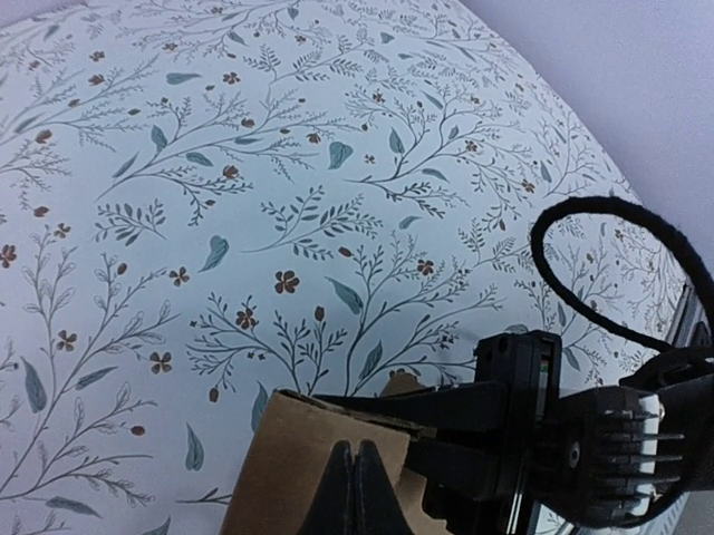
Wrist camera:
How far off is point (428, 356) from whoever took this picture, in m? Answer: 0.251 m.
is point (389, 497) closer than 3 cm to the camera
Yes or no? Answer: No.
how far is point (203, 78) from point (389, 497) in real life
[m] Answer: 0.342 m.
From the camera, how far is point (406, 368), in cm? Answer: 24.2 cm.
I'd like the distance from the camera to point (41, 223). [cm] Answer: 19.9 cm.
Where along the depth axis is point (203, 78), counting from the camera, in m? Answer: 0.295 m.
